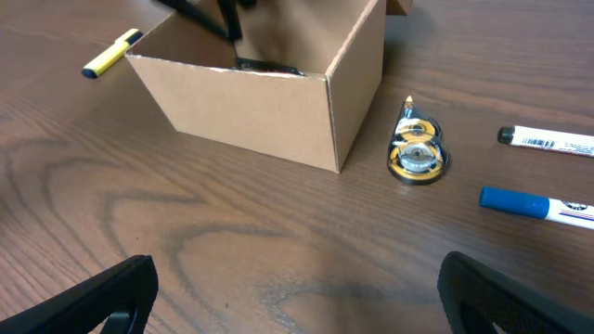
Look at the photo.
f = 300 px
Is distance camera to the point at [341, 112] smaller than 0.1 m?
no
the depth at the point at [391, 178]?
It's about 0.249 m away.
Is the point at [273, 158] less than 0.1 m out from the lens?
no
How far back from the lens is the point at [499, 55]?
The camera is 0.319 m from the point at [499, 55].
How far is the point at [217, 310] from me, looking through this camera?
That's 0.208 m.
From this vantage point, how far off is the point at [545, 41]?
Roughly 0.319 m from the viewpoint.
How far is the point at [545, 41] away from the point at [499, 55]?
About 0.051 m, straight-line.
